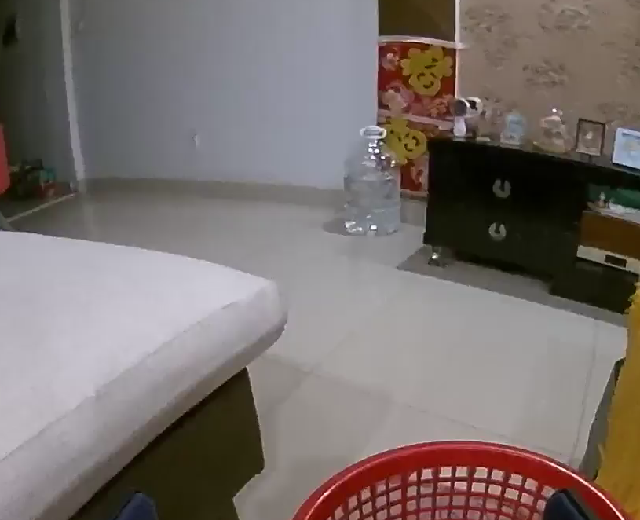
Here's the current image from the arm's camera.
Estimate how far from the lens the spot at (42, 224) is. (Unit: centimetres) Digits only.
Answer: 264.4
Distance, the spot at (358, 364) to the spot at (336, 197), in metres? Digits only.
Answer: 1.299
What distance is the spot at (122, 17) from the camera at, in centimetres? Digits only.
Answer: 265.2
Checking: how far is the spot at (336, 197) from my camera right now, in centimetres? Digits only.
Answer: 229.4
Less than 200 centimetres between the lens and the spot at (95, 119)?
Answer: nope
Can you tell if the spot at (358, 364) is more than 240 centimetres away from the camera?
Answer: nope
